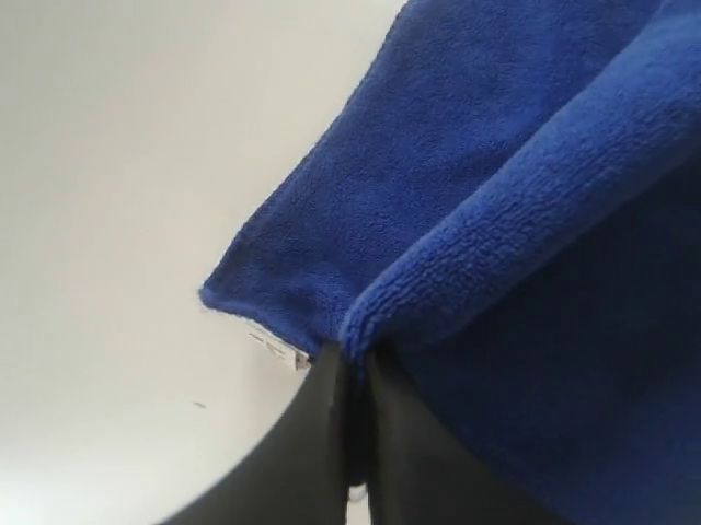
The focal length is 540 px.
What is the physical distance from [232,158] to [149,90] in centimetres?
8.2

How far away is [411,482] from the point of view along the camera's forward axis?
0.07m

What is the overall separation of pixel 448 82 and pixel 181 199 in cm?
15.0

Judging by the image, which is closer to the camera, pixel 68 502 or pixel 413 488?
pixel 413 488

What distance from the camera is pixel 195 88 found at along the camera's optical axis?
303 millimetres

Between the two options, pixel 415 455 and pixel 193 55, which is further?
pixel 193 55

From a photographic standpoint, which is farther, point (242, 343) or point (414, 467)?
point (242, 343)

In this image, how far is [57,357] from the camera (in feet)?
0.95

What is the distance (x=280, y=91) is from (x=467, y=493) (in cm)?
24.4

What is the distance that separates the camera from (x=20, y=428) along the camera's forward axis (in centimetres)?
28.6

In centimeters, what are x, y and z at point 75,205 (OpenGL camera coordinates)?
(-15.9, 1.9, -31.6)

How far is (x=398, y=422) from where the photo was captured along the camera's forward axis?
8.3 centimetres

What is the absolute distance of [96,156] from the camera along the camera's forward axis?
1.050ft

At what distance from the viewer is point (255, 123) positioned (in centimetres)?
28.0

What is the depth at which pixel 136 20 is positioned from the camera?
1.114ft

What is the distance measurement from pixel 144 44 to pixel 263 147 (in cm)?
12.2

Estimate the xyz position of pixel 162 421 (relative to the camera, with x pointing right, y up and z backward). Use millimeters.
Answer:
(-87, -86, -253)

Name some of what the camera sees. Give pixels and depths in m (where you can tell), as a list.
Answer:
- towel [526,219]
- small white tag [279,348]: 0.233 m
